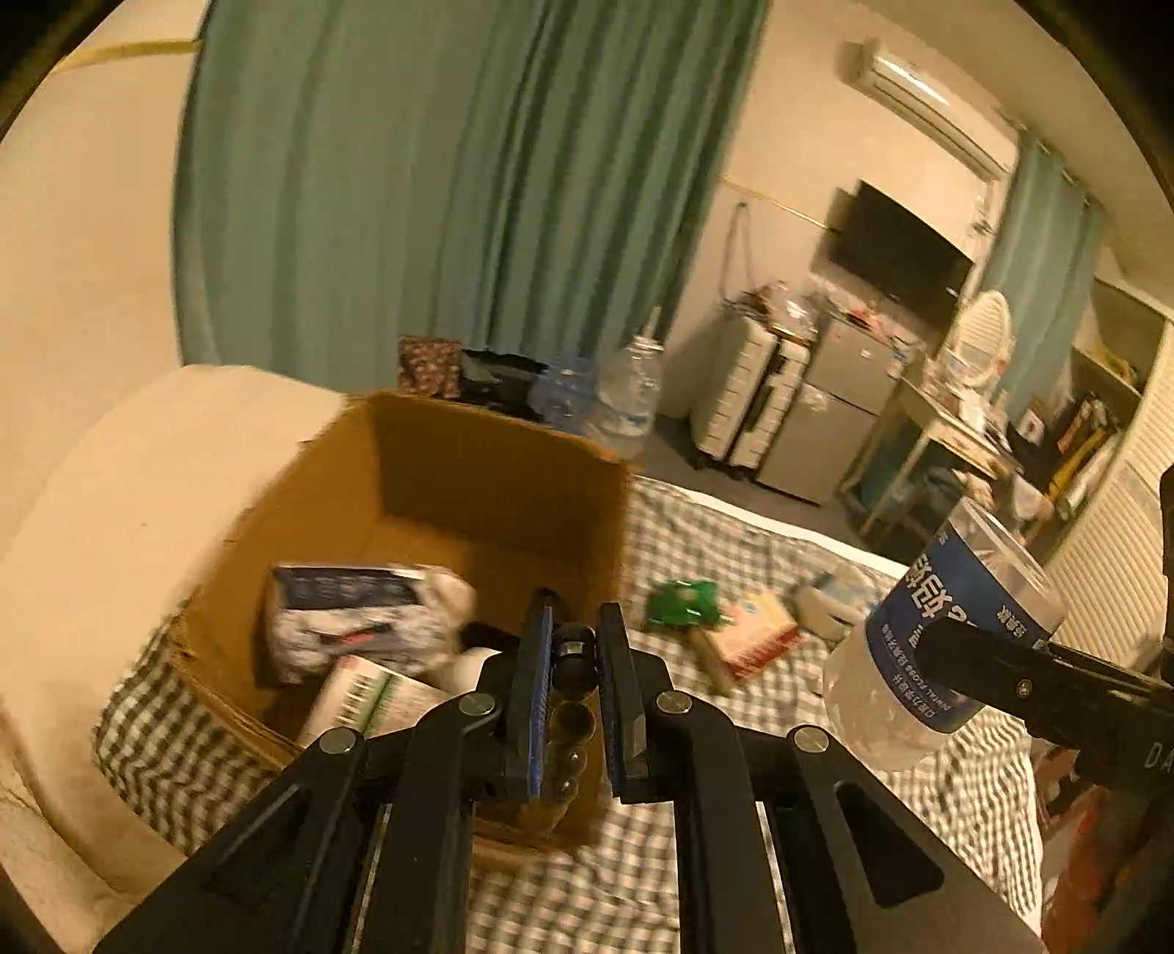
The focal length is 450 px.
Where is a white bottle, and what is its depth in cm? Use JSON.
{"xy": [625, 385], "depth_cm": 154.1}
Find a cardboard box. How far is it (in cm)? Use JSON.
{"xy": [503, 501], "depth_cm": 37.7}
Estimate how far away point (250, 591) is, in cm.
21.7
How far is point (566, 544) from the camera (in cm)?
39.7
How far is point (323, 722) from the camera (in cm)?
20.1
